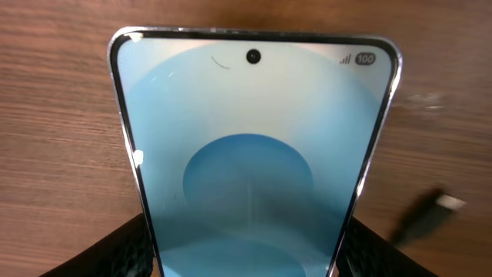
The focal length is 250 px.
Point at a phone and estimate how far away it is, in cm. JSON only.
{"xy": [254, 107], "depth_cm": 6.7}
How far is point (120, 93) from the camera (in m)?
0.066
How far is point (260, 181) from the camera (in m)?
0.078
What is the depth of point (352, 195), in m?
0.080
